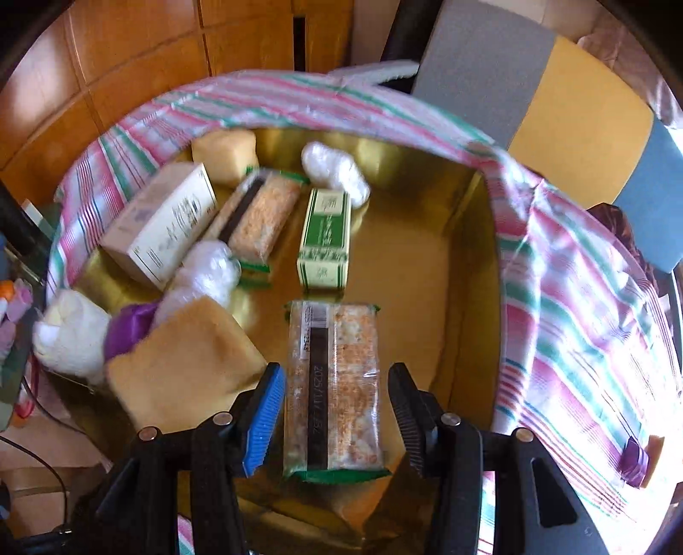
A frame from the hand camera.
(1) The gold tray located at (470, 308) or the snack packet located at (335, 384), farther from camera?
Solution: It's the gold tray.
(2) Report the depth value at the point at (124, 388). Report lengths in centimetres.
Solution: Around 9.1 cm.
(3) i need the depth for the point at (422, 178)
Report lengths in centimetres.
Solution: Its depth is about 21.1 cm.
